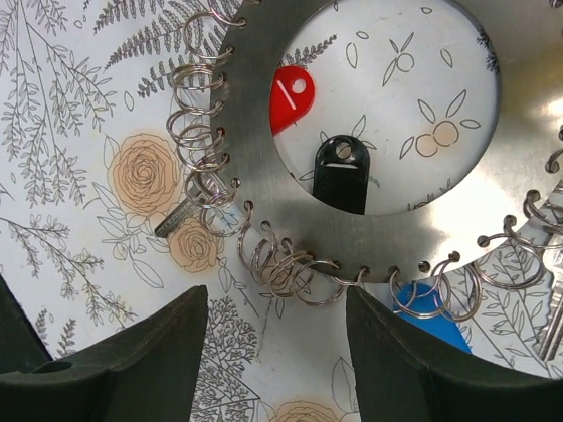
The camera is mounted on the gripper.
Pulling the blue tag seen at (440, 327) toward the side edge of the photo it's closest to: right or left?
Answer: right
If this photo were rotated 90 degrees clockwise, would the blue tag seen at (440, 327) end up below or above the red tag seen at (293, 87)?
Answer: below
